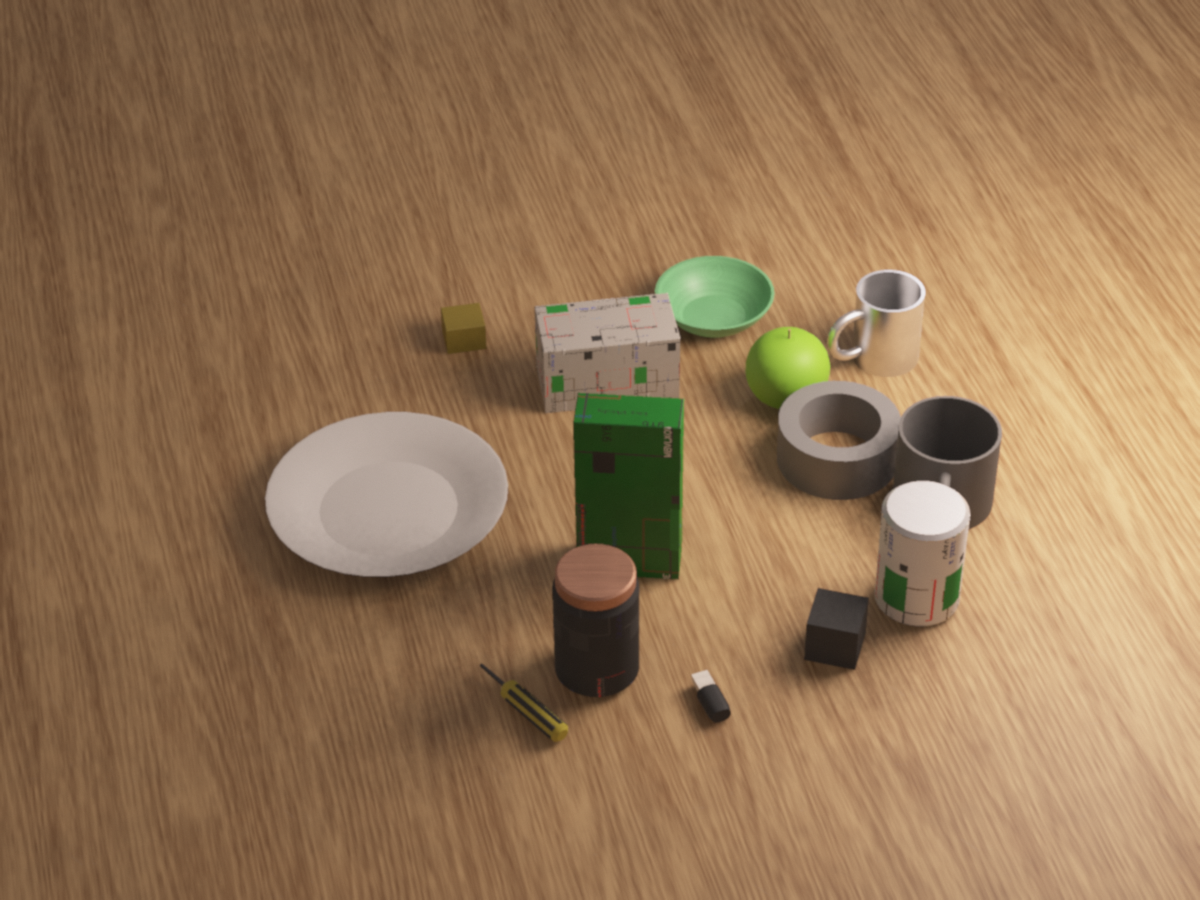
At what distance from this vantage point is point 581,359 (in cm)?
229.0

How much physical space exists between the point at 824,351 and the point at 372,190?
0.575m

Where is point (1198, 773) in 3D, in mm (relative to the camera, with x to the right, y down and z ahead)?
(487, 263, 1985)

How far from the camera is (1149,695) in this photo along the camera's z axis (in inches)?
80.69

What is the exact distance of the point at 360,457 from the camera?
2.274 meters

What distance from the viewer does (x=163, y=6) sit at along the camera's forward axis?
2.886 meters

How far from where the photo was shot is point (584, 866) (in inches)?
75.67

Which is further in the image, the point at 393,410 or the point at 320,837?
the point at 393,410

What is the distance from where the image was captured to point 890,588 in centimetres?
209.4

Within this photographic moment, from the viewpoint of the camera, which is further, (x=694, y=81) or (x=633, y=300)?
(x=694, y=81)

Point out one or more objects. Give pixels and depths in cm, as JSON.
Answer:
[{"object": "screwdriver", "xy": [531, 708], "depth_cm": 202.4}, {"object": "plate", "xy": [386, 494], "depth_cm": 224.1}]

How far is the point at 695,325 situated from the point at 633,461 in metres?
0.337

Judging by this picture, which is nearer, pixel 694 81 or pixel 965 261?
pixel 965 261

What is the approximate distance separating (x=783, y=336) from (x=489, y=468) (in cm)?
30.6

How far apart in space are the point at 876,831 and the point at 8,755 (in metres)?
0.715

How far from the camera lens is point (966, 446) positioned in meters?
2.239

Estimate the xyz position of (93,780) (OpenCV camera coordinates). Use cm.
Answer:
(-41.4, 27.0, 199.4)

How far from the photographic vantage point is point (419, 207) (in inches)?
101.57
